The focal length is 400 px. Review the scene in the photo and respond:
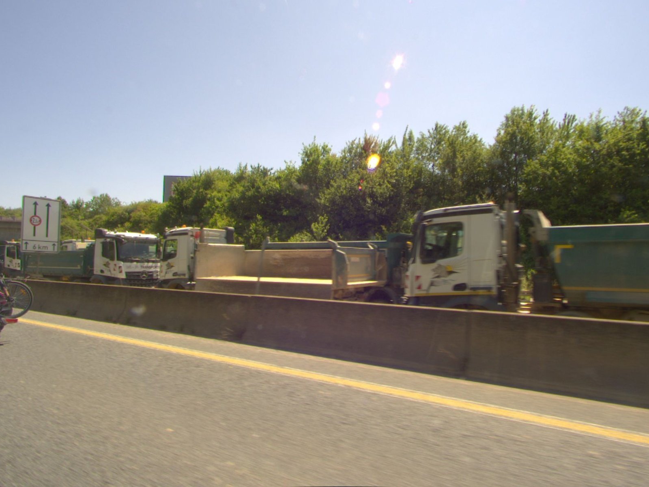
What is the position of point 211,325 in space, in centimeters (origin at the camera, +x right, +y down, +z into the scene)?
(-219, 153, 782)

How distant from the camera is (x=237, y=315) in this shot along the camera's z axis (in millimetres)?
7574

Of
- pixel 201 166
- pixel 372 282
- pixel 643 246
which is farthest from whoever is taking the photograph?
pixel 201 166

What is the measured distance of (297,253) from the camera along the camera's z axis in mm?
14910

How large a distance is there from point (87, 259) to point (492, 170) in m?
29.3

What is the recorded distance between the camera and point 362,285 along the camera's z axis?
11.5 metres

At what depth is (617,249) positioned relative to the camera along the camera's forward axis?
6480mm

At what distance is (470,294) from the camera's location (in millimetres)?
7785

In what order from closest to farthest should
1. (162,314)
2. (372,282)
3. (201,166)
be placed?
(162,314), (372,282), (201,166)

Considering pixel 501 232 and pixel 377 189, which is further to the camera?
pixel 377 189

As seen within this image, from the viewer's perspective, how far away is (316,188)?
1693 inches

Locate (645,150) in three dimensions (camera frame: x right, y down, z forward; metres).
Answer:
(19.86, -5.52, 24.06)

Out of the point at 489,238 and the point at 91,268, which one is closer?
the point at 489,238

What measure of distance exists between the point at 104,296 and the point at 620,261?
11.2 metres

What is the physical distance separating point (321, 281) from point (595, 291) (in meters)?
7.74

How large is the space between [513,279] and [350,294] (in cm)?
563

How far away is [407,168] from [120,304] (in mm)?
30641

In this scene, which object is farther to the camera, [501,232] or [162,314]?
[162,314]

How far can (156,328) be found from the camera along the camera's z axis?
843 cm

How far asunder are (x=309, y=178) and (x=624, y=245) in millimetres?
35939

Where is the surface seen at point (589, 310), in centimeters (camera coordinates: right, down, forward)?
(497, 121, 728)

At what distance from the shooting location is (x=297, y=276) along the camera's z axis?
14.9 metres

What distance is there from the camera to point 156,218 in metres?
56.3
